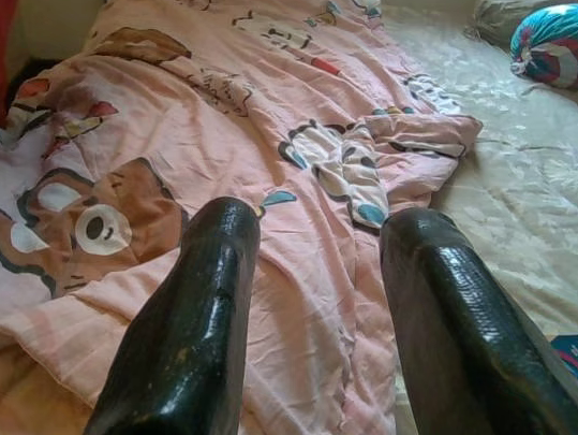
Estimate depth: the point at 314,264. Give it in inches.
10.8 inches.
How far is the point at 23,299 from where the picture was taken in inches?
9.5 inches.
How far from the camera would you say the point at 289,184 is in inches?
13.7 inches.
distance from the point at 101,23 to the point at 104,12 in inches?
2.3 inches.
Say how far the point at 289,184 is from the point at 372,219. Give it in inches.
2.9 inches.
Compare the point at 104,12 with the point at 372,219: which one is closer to the camera?
The point at 372,219.
How much distance separates the camera from the point at 101,23 in inches?
25.1 inches.
